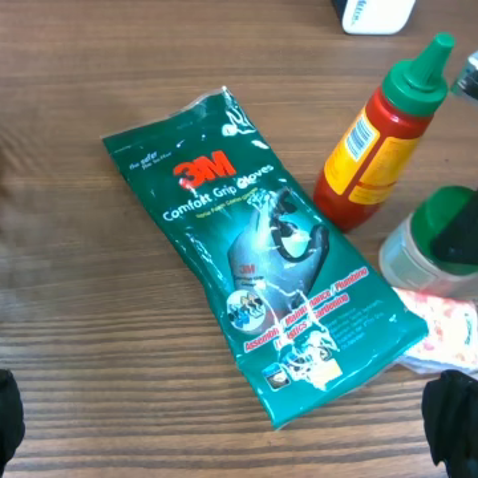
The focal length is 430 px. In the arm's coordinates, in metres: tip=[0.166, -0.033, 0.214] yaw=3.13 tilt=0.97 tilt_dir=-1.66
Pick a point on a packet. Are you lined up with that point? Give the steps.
Packet: at (318, 324)
Going straight down, the gripper lands at: (188, 452)
Gap right in the picture ~ 0.090 m
Gap up in the picture ~ 0.086 m
Picture right, in the arm's axes = (cos(yaw), sin(yaw)) = (cos(3.13), sin(3.13)) = (-1.000, 0.012)
Picture up, in the arm's axes = (-sin(yaw), cos(yaw)) = (-0.012, -1.000)
Move = gap right * picture right + gap up * picture up = 0.090 * (-1.000, 0.012) + 0.086 * (-0.012, -1.000) = (-0.091, -0.085) m
Goal = tip + move = (0.166, -0.033) + (-0.091, -0.085) = (0.075, -0.118) m
Length of the move = sqrt((-0.091)**2 + (-0.085)**2) = 0.125 m
Lined up (within 0.02 m)? 0.125 >= 0.02, so no
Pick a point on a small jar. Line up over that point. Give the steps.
Small jar: at (416, 271)
Going straight down, the gripper lands at: (188, 452)
Gap right in the picture ~ 0.166 m
Gap up in the picture ~ 0.126 m
Picture right, in the arm's axes = (cos(yaw), sin(yaw)) = (cos(3.13), sin(3.13)) = (-1.000, 0.012)
Picture up, in the arm's axes = (-sin(yaw), cos(yaw)) = (-0.012, -1.000)
Move = gap right * picture right + gap up * picture up = 0.166 * (-1.000, 0.012) + 0.126 * (-0.012, -1.000) = (-0.168, -0.124) m
Goal = tip + move = (0.166, -0.033) + (-0.168, -0.124) = (-0.002, -0.157) m
Length of the move = sqrt((-0.168)**2 + (-0.124)**2) = 0.209 m
Lined up already (within 0.02 m)? 0.209 >= 0.02, so no
